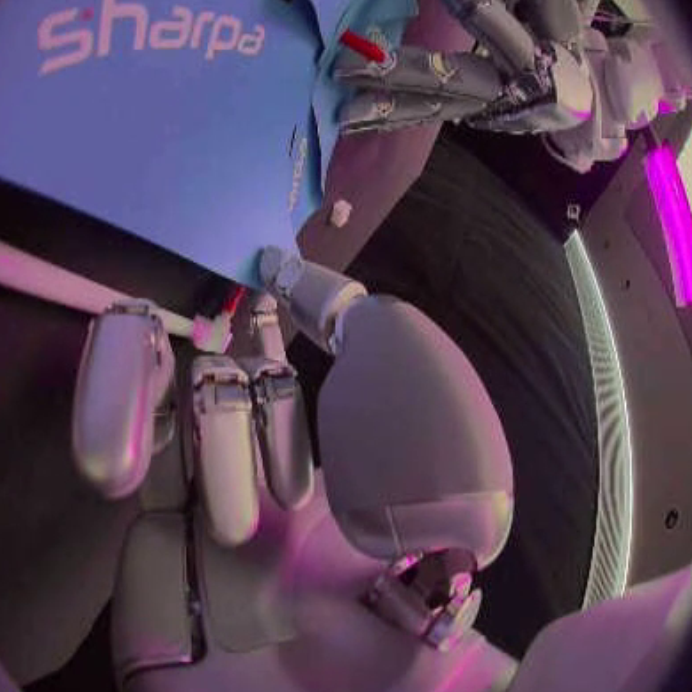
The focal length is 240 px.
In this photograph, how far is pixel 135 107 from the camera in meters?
0.036

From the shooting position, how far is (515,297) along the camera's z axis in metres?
1.227

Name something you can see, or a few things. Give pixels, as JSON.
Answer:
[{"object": "stick", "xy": [20, 263]}, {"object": "blue sheet", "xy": [162, 86]}]

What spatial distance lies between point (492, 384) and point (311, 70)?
3.584 ft

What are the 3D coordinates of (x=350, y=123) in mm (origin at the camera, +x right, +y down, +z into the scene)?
(6, -114, 129)

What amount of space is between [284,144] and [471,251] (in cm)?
140.8

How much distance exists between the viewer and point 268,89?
75 mm

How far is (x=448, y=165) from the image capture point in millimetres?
1595

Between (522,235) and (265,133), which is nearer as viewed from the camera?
(265,133)

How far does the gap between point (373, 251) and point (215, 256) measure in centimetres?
97.5

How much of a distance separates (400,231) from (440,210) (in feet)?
1.380

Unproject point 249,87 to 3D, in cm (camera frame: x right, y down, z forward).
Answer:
(-3.5, -8.1, 6.7)

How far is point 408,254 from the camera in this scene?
1068 millimetres

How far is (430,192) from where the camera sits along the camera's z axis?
135.5 cm

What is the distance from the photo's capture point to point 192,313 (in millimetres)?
117

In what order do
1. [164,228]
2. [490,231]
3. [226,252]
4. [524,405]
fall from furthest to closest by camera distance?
[490,231] → [524,405] → [226,252] → [164,228]

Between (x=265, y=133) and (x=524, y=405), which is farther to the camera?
(x=524, y=405)

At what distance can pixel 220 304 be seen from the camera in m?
0.137
